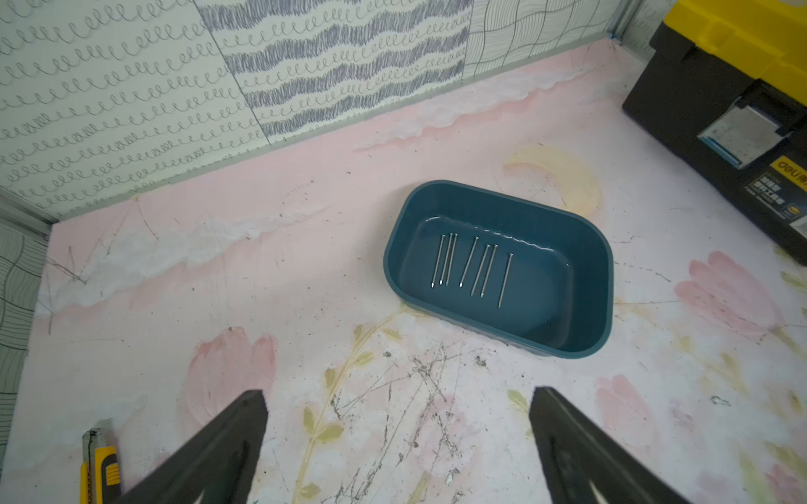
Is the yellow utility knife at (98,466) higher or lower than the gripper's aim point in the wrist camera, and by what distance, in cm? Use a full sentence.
In the end effector frame, the vertical misalignment between the approach axis and the yellow utility knife at (98,466) is 23 cm down.
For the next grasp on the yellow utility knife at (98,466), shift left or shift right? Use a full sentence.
Relative to the gripper, the yellow utility knife at (98,466) is on the left.
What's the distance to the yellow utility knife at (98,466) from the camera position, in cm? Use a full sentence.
The yellow utility knife at (98,466) lies at roughly 29 cm from the camera.
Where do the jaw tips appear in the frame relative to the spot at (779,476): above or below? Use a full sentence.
In the frame, the jaw tips are above the spot at (779,476).
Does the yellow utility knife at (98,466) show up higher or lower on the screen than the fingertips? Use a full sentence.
In the image, the yellow utility knife at (98,466) appears lower than the fingertips.
